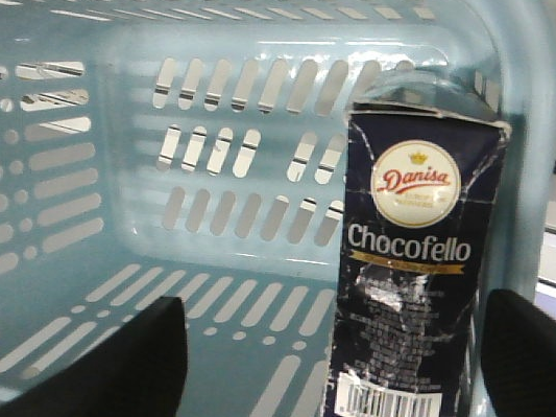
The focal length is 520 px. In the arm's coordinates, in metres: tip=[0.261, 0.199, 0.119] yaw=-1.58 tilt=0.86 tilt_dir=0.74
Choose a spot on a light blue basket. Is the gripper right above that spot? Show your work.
Light blue basket: at (172, 101)
Where the gripper would land: (385, 329)
Gap right in the picture ≈ -0.185 m
Gap up in the picture ≈ 0.130 m
Picture right, in the arm's axes = (cos(yaw), sin(yaw)) = (cos(-1.58), sin(-1.58)) = (-0.009, -1.000)
Picture up, in the arm's axes = (-sin(yaw), cos(yaw)) = (1.000, -0.009)
Move = gap right × picture right + gap up × picture up = -0.185 × (-0.009, -1.000) + 0.130 × (1.000, -0.009) = (0.132, 0.184) m
New position = tip + move = (0.261, 0.199) + (0.132, 0.184) = (0.393, 0.383) m
Distance to move = √(0.132² + 0.184²) = 0.226 m
Lined up (within 0.02 m)? 0.226 ≥ 0.02, so no
